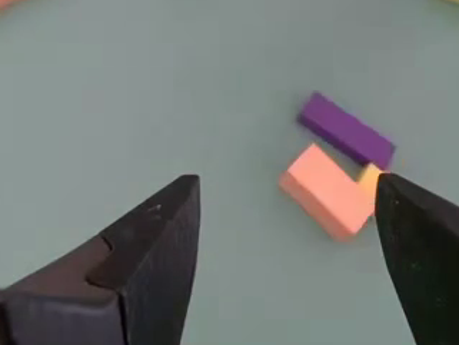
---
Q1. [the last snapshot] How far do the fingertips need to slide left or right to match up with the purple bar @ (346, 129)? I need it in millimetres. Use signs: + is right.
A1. 65

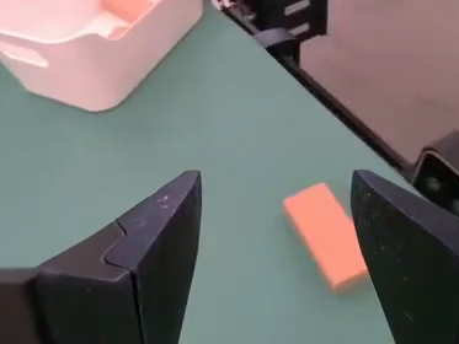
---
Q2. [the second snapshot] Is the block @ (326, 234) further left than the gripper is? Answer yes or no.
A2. No.

